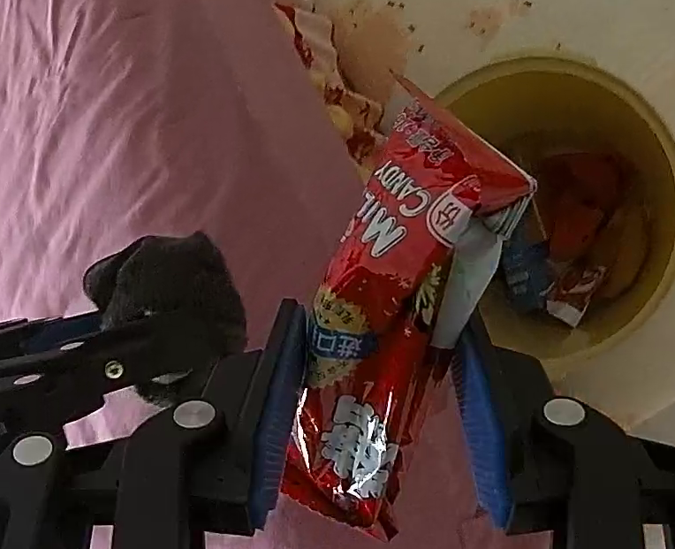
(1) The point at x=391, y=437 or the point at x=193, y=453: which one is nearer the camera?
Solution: the point at x=193, y=453
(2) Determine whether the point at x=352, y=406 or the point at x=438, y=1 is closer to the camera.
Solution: the point at x=352, y=406
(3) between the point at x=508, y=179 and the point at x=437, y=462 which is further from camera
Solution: the point at x=437, y=462
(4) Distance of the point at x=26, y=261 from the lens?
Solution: around 39.5 cm
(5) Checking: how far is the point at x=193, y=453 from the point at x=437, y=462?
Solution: around 28.4 cm
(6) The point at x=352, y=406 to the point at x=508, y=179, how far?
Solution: around 5.7 cm
